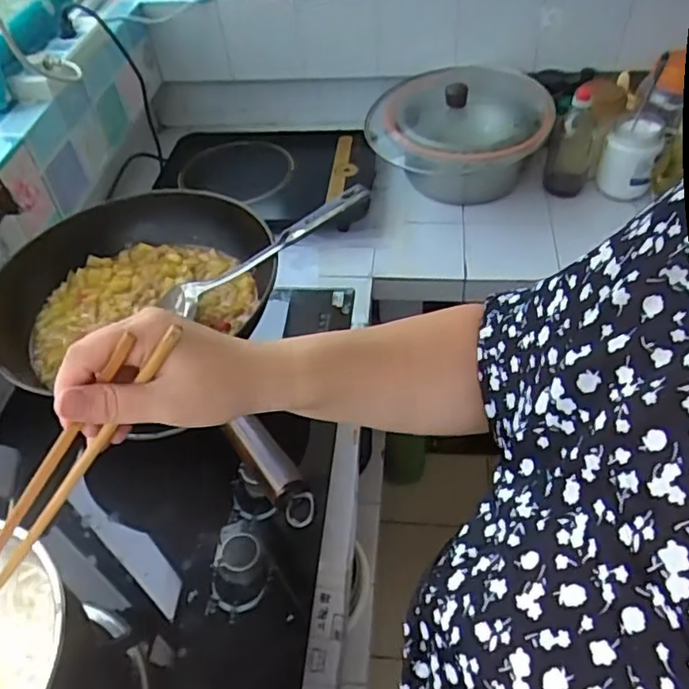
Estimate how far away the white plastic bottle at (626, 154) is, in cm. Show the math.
Edge pixels: (643, 118), (614, 199)
True size ≈ 14.5 cm
Size in the image = √((643 - 614)² + (199 - 118)²) = 86 px
Focal length ≈ 620 px
Distance = focal length · true size / size in the image = 620 · 14.5 / 86 = 104.5 cm
